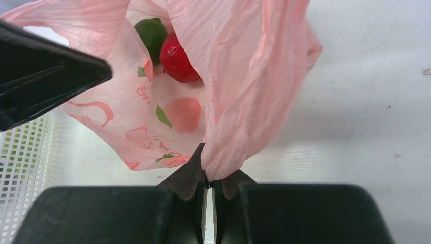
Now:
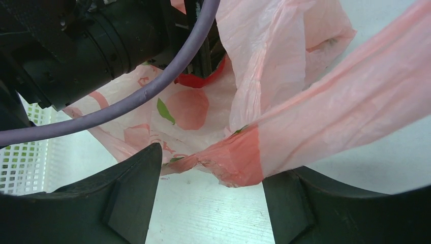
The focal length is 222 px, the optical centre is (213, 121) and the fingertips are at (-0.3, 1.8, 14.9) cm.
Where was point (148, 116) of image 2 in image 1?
[146, 121]
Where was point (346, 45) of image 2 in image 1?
[316, 57]
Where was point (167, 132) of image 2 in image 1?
[164, 135]
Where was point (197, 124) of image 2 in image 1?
[191, 127]
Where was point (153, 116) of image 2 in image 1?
[152, 120]
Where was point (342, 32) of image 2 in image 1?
[311, 48]
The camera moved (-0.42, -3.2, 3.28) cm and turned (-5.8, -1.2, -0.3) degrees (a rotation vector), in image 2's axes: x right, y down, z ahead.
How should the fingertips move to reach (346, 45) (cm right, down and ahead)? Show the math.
In image 1: (316, 57)
Lens distortion: small
With the camera's turn undone = (316, 57) rotated by (5.8, 1.2, 0.3) degrees = (326, 32)
Parallax in x = 326 − 346 = -20 px
Pixels from centre = 326 − 213 = 113 px
Depth = (focal length × move right − pixels from centre × move ahead) / parallax = (222 × (-0.42) − 113 × 3.28) / (-20) = (-93.24 − 370.64) / (-20) = -463.88 / (-20) = 23.2 cm
Right of the camera ≈ 14.1 cm
Down from the camera ≈ -8.1 cm
From the fingertips = (right, down, depth) − fingertips = (14.1, -8.1, 23.2) − (-0.3, 1.8, 14.9) = (14.4, -9.9, 8.3) cm
Would the fingertips close on that exact spot? no
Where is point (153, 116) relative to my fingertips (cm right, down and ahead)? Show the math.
In image 1: (152, 120)
Lens distortion: small
With the camera's turn undone = (152, 120) rotated by (5.8, 1.2, 0.3) degrees = (157, 97)
Parallax in y = 97 − 116 = -19 px
Pixels from centre = 97 − 121 = -24 px
Depth = (focal length × move down − pixels from centre × move ahead) / parallax = (222 × (-3.2) − (-24) × 3.28) / (-19) = (-710.4 − (-78.72)) / (-19) = -631.68 / (-19) = 33.2 cm
Right of the camera = (x − centre x) × depth / focal length = (153 − 213) × 33.2 / 222 = -9.0 cm
Down from the camera = (y − centre y) × depth / focal length = (116 − 121) × 33.2 / 222 = -0.7 cm
From the fingertips = (right, down, depth) − fingertips = (-9.0, -0.7, 33.2) − (-0.3, 1.8, 14.9) = (-8.7, -2.5, 18.3) cm
Would the fingertips close on that exact spot? no
